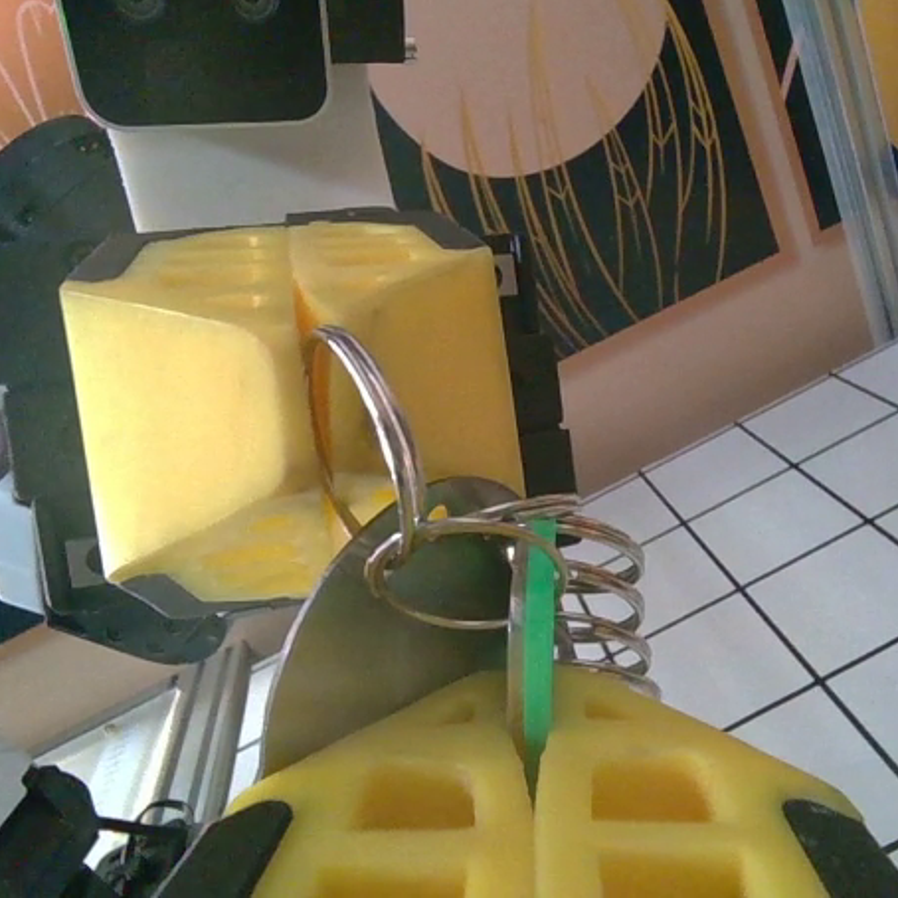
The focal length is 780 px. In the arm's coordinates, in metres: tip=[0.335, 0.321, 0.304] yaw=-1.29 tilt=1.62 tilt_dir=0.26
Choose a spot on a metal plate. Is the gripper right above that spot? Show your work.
Metal plate: pixel (357, 659)
Going straight down, the gripper lands at: (534, 719)
Gap right in the image: about -0.012 m
Gap up in the image: about -0.008 m, ignoring height (the point only appears above the landing spot because of the viewpoint)
Image right, in the arm's axes = (cos(yaw), sin(yaw)) = (cos(-1.29), sin(-1.29)) = (0.277, -0.961)
Image up, in the arm's axes = (-sin(yaw), cos(yaw)) = (0.961, 0.277)
Move = gap right * image right + gap up * image up = -0.012 * (0.277, -0.961) + (-0.008) * (0.961, 0.277) = (-0.011, 0.009) m
Target = tip + move = (0.335, 0.321) + (-0.011, 0.009) = (0.324, 0.330) m
Length of the move = sqrt((-0.011)^2 + 0.009^2) = 0.014 m
Lined up (within 0.02 m)? 0.014 < 0.02, so yes
